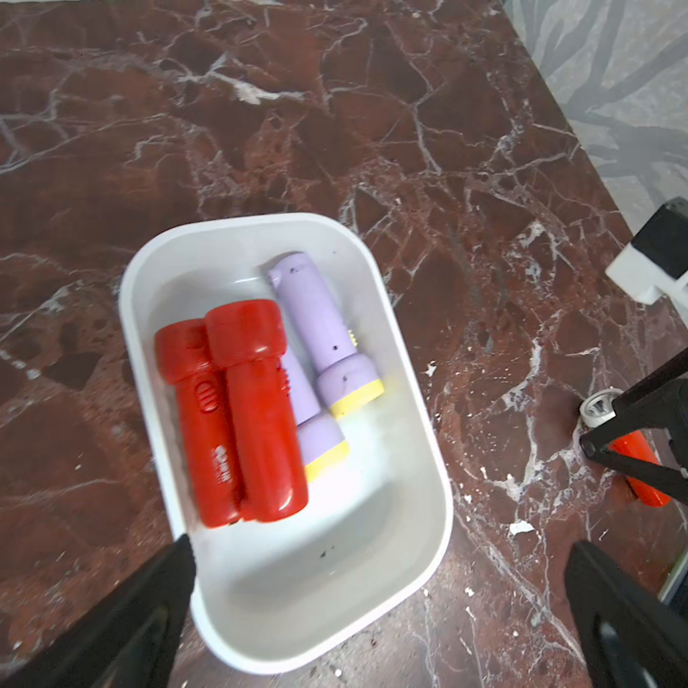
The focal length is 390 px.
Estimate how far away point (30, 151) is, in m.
0.275
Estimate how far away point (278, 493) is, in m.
0.225
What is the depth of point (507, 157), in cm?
48.4
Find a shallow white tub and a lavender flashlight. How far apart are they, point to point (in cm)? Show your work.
Shallow white tub: pixel (298, 579), depth ≈ 27.1 cm
Lavender flashlight: pixel (348, 380), depth ≈ 27.5 cm
Difference in the image plane ≈ 13.4 cm
Depth difference = 27.5 − 27.1 = 0.4 cm
Straight-line distance = √(difference in the image plane² + depth difference²) = √(13.4² + 0.4²) = 13.4 cm
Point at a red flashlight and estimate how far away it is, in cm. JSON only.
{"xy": [245, 331], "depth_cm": 22.8}
